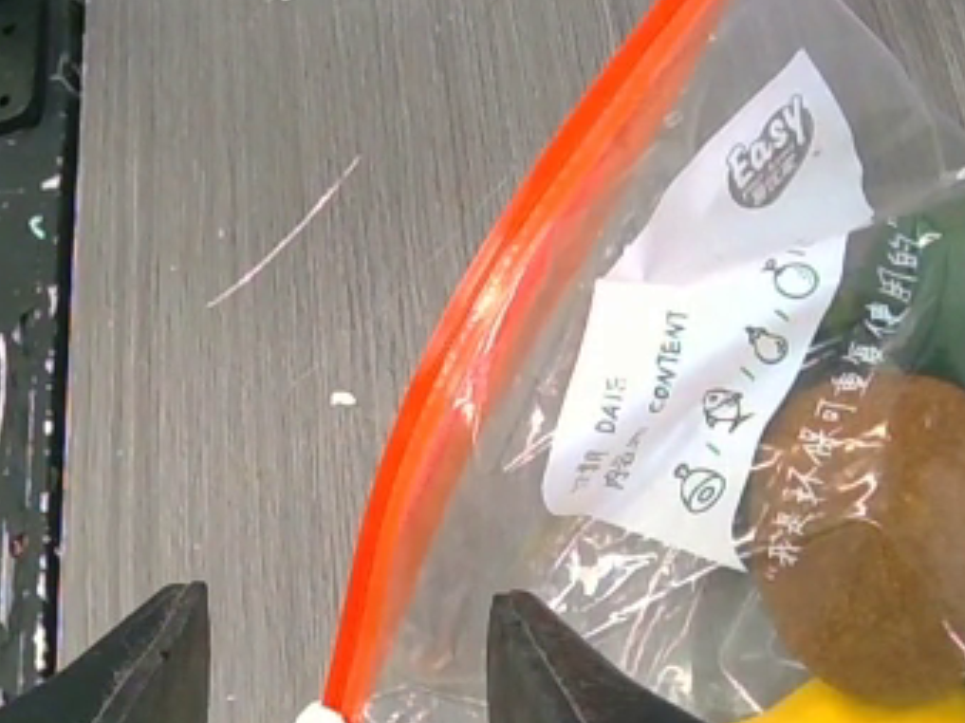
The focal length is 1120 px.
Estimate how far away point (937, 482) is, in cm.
22.4
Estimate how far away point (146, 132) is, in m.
0.466
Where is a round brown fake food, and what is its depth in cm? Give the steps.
Location: (892, 530)
Edges: (860, 695), (913, 378)
Size in the image = sqrt((913 - 860)**2 + (695 - 378)**2) = 321 px
Physical size ~ 6.7 cm
Depth = focal length * physical size / size in the image = 1120 * 6.7 / 321 = 23.4 cm
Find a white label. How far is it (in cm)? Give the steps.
Location: (707, 311)
Edges: (630, 529), (805, 56)
Size in the image = sqrt((805 - 630)**2 + (529 - 56)**2) = 504 px
Physical size ~ 11.9 cm
Depth = focal length * physical size / size in the image = 1120 * 11.9 / 504 = 26.4 cm
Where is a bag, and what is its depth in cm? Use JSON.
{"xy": [826, 402], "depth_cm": 23.4}
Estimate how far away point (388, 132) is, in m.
0.418
